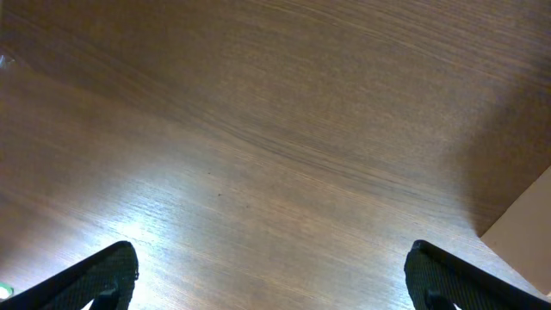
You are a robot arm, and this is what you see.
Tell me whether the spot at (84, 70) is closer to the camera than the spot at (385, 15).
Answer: no
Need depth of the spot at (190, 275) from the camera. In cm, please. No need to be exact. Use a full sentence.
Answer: Looking through the camera, the spot at (190, 275) is about 42 cm away.
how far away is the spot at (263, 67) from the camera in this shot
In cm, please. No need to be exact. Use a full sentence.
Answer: The distance from the camera to the spot at (263, 67) comes out to 34 cm.
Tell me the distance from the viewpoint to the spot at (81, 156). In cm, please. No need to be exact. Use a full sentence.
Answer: From where the picture was taken, the spot at (81, 156) is about 41 cm away.
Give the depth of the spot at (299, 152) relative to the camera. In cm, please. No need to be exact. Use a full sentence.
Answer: The estimated depth of the spot at (299, 152) from the camera is 35 cm.
